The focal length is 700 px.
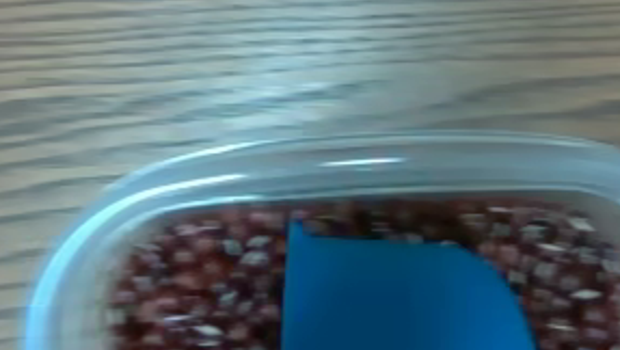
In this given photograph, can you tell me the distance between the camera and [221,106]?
0.22 metres

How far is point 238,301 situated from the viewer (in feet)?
0.58

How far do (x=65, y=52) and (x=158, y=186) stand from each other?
94 millimetres

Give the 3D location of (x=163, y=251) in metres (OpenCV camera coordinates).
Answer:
(-0.037, 0.020, 0.177)

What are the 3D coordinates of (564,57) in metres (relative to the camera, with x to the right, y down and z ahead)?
(0.080, -0.037, 0.222)

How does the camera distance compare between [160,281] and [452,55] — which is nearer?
[160,281]

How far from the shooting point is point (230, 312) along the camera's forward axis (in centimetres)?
17.6

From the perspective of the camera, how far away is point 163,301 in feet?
0.58

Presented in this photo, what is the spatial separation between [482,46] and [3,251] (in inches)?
6.50

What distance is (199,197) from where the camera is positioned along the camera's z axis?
15.2cm

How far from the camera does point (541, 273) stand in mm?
184

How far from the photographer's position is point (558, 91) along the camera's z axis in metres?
0.22

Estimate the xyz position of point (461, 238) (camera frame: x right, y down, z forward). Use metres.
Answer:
(0.040, 0.017, 0.185)

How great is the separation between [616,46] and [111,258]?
166mm

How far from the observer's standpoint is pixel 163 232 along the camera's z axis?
0.18 meters

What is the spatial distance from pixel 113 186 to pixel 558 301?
0.14 metres

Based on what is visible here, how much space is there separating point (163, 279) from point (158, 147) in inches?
2.29

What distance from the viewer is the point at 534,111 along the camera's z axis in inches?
8.73

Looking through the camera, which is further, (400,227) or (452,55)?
(452,55)

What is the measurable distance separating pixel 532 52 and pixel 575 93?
0.02 m

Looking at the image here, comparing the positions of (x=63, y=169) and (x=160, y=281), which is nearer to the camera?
(x=160, y=281)
